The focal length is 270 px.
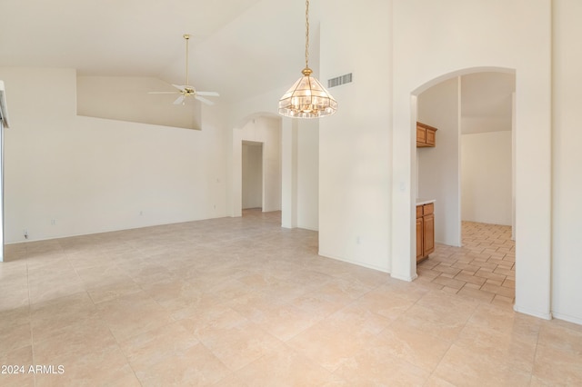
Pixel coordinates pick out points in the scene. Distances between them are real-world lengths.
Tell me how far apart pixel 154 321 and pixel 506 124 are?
924 cm

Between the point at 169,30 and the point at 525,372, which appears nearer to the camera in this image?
the point at 525,372

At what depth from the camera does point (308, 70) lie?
276cm

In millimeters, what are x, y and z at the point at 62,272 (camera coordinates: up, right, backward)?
(-1137, -3305, -3898)

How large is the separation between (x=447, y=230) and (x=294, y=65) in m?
4.79

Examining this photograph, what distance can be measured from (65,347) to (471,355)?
10.4 ft

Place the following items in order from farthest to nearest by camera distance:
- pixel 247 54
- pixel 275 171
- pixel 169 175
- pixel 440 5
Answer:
pixel 275 171 > pixel 169 175 > pixel 247 54 > pixel 440 5

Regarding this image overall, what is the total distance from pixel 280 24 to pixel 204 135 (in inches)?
182

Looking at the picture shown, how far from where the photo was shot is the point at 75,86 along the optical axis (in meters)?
6.10

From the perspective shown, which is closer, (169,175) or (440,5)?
(440,5)

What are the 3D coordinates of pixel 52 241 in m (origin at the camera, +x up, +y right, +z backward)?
(-1.02, -5.08, -5.75)

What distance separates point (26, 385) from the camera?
5.76 feet

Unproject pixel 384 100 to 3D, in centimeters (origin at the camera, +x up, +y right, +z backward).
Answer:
(129, 129, -373)

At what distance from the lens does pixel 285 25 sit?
488cm

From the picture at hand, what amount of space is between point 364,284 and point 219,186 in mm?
6680

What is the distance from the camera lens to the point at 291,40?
5.25m

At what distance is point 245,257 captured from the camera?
461 centimetres

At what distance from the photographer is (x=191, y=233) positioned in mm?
6477

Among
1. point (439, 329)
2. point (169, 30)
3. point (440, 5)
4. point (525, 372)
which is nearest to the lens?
point (525, 372)

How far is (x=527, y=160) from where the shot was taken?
263 cm

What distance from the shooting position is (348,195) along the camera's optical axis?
13.8 ft

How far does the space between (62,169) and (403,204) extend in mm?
7050
